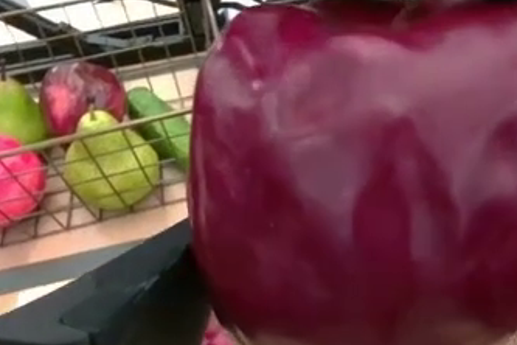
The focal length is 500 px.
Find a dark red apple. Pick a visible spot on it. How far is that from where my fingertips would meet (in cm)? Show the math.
Where the fingertips would meet: at (367, 227), depth ≈ 10.9 cm
Dark red apple: at (79, 84), depth ≈ 46.8 cm
Forward = object depth − fingertip depth = 46.8 − 10.9 = 35.9 cm
Right of the fingertips ≈ -23.4 cm
Down from the fingertips ≈ -7.2 cm
Distance = √(forward² + right² + down²) = √(35.9² + (-23.4)² + (-7.2)²) = 43.5 cm
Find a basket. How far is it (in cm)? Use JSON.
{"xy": [132, 20], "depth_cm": 66.6}
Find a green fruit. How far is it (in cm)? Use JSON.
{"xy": [8, 115], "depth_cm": 45.7}
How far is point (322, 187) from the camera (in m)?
0.064
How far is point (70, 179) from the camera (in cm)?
41.8
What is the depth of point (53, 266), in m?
0.414
